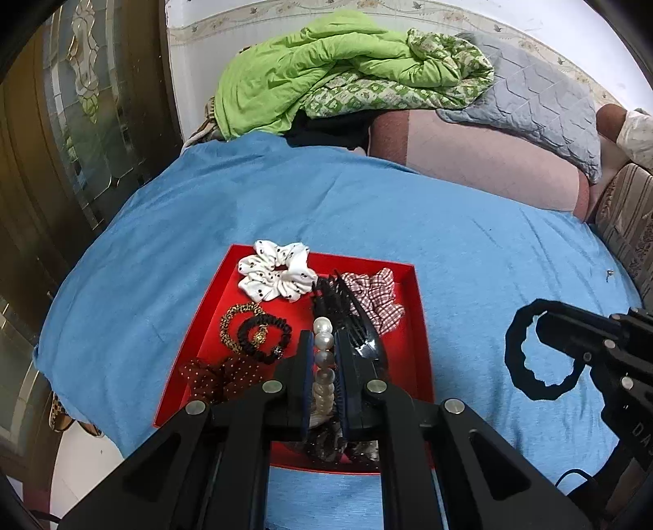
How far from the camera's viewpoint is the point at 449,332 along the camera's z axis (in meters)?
0.267

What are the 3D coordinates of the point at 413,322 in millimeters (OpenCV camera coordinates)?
(97, 55, 259)

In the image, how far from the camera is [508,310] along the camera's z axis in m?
0.287

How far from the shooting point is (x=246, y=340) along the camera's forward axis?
22.5 cm

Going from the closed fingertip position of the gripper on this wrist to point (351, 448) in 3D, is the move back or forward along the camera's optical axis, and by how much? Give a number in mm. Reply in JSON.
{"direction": "forward", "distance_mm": 20}

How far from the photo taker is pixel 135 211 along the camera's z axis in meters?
0.400

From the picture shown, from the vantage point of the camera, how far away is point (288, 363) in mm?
95

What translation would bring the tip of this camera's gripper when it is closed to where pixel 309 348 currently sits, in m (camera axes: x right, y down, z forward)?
(-0.006, -0.002, -0.026)

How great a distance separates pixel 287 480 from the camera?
15.9cm

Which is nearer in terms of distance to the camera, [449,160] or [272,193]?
[272,193]

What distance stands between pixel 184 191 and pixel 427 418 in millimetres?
556

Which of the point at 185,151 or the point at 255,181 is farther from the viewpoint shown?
the point at 185,151

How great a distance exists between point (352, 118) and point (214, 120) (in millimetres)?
435

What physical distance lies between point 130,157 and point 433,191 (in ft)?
3.456

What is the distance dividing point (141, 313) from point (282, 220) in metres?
0.262

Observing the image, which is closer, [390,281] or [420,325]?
[420,325]

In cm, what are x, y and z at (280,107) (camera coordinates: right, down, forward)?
(-12.1, -45.1, 57.2)

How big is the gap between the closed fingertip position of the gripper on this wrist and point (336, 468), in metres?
0.113

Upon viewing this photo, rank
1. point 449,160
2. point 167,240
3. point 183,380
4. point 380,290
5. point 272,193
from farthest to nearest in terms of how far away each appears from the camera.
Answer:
1. point 449,160
2. point 272,193
3. point 167,240
4. point 380,290
5. point 183,380

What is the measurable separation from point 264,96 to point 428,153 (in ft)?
1.559

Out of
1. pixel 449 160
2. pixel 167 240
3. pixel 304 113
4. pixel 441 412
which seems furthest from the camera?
pixel 304 113

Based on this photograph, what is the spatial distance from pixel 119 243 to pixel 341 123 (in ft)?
2.027

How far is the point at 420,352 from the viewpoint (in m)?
0.228

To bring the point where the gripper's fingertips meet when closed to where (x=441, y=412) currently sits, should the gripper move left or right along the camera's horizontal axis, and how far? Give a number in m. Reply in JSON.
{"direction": "right", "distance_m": 0.037}

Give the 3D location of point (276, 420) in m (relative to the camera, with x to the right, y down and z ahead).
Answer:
(-0.015, 0.047, 0.068)

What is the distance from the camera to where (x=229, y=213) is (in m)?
0.408

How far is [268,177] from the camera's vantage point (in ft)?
1.650
